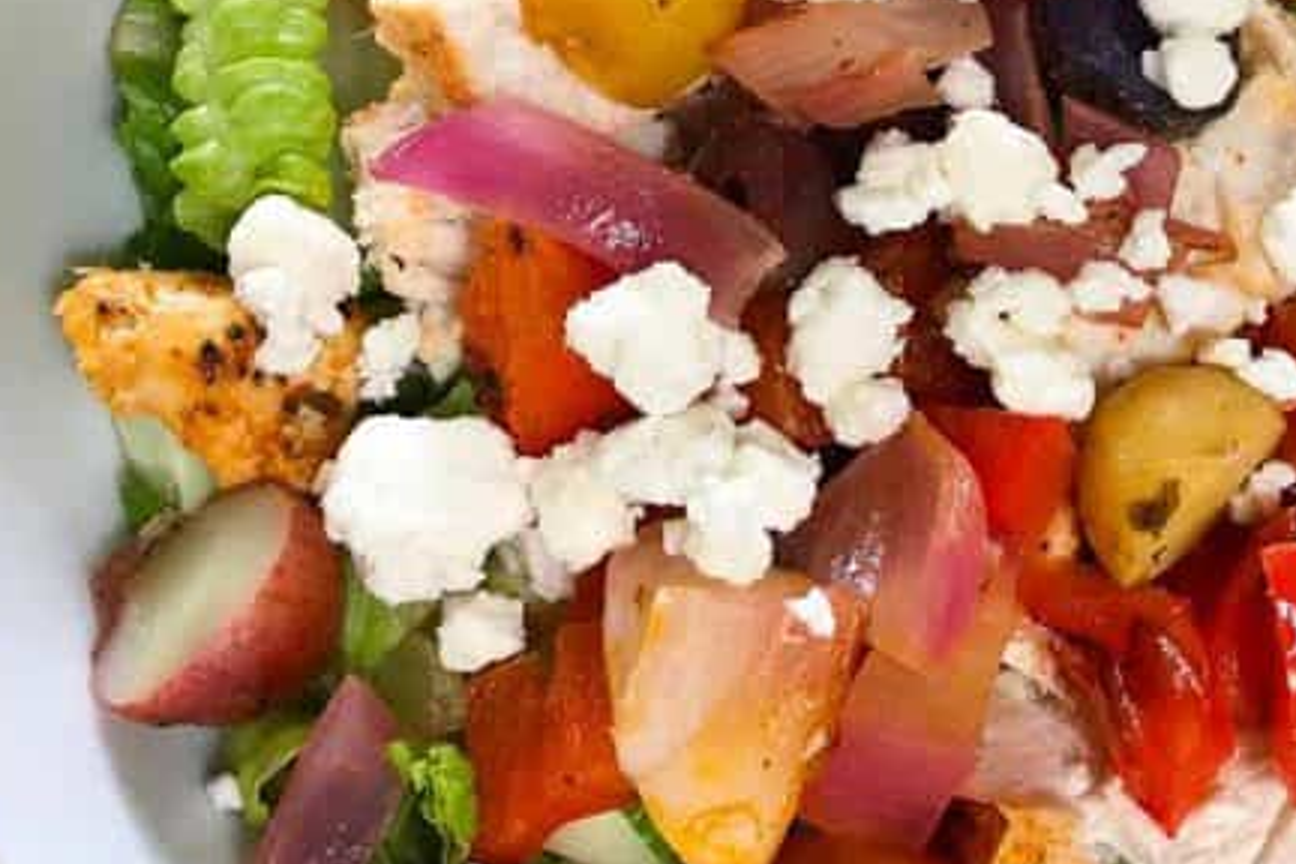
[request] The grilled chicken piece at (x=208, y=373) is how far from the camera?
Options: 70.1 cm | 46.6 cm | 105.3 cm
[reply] 46.6 cm
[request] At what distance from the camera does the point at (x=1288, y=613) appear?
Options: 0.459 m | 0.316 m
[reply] 0.459 m
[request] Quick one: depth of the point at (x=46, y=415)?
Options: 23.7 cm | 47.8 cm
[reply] 47.8 cm
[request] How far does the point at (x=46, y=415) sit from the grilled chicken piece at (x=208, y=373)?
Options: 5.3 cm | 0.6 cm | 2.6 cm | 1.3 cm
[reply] 2.6 cm
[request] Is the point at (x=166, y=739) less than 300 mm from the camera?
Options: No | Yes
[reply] No
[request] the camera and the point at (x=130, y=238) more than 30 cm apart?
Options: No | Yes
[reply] Yes
